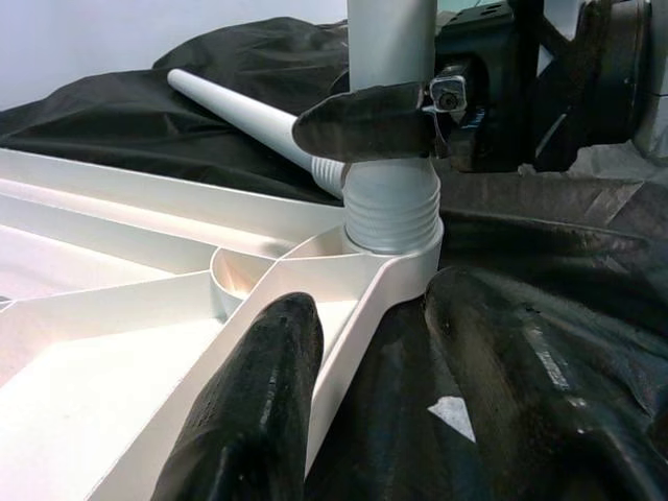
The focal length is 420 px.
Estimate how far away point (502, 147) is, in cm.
14.5
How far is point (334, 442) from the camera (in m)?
0.162
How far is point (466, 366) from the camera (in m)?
0.081
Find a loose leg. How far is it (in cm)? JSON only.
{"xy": [244, 115], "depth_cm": 35.2}
